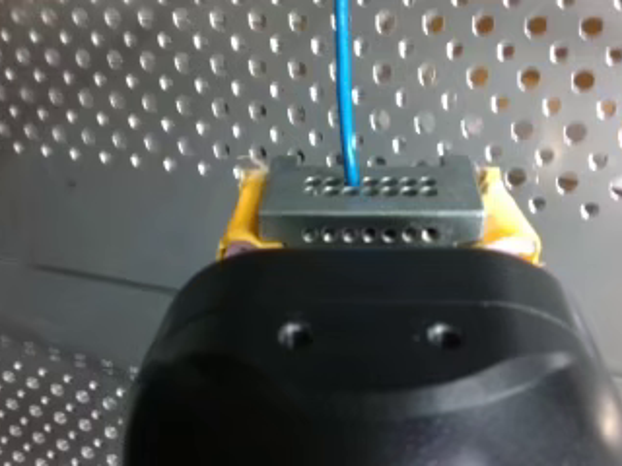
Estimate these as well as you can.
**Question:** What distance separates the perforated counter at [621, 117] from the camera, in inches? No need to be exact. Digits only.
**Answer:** 8

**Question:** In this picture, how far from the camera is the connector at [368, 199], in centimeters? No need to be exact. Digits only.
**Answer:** 12

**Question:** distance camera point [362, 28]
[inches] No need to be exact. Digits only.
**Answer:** 10

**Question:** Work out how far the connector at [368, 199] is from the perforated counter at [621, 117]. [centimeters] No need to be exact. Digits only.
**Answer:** 14

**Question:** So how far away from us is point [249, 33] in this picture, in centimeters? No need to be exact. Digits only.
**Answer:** 27

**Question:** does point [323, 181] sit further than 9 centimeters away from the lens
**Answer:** Yes.

